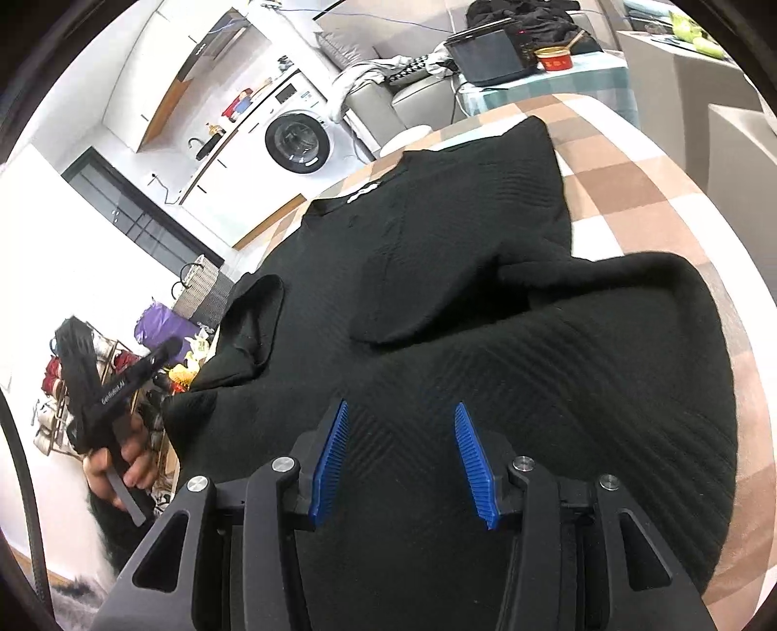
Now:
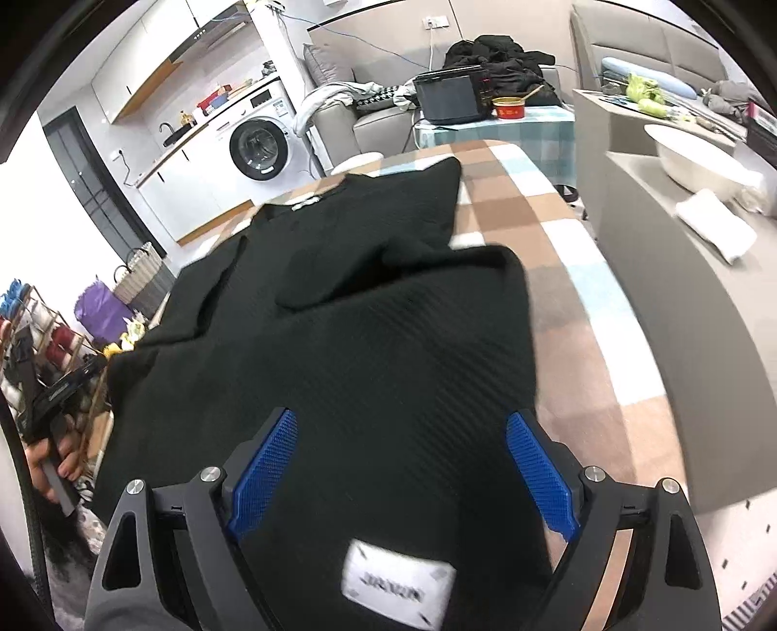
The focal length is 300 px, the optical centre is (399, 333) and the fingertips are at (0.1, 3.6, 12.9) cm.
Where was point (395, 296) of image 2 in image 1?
[530, 338]
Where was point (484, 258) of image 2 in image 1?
[653, 276]
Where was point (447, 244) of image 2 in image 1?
[571, 237]
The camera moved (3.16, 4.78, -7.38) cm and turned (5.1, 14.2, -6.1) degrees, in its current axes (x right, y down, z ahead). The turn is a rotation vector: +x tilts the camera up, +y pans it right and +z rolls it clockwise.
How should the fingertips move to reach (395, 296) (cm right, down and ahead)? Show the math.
Same point in image 1: (530, 338)
Lens distortion: small
Without the rotation = (530, 338) rotated by (-5.1, -14.2, 6.1) degrees = (447, 373)
Disparity in y = 373 − 296 = 77 px
Pixels from centre = 373 − 333 = 40 px
Depth = (focal length × move down − pixels from centre × move ahead) ÷ disparity = (300 × 4.78 − 40 × (-7.38)) ÷ 77 = (1434 − (-295.2)) ÷ 77 = 1729.2 ÷ 77 = 22.5 cm
Right of the camera = (x − centre x) × depth ÷ focal length = (395 − 399) × 22.5 ÷ 300 = -0.3 cm
Down from the camera = (y − centre y) × depth ÷ focal length = (296 − 333) × 22.5 ÷ 300 = -2.8 cm
From the fingertips = (right, down, depth) − fingertips = (-0.3, -2.8, 22.5) − (0.1, 3.6, 12.9) = (-0.4, -6.4, 9.6) cm
Would the fingertips close on that exact spot? no
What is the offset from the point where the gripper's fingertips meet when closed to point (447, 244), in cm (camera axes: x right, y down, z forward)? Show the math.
Same point in image 1: (571, 237)
Lens distortion: too large to triangulate
Depth ≈ 27.5 cm
Right of the camera ≈ 4.5 cm
Down from the camera ≈ -8.5 cm
From the fingertips = (right, down, depth) − fingertips = (4.5, -8.5, 27.5) − (0.1, 3.6, 12.9) = (4.4, -12.1, 14.6) cm
Would the fingertips close on that exact spot? no
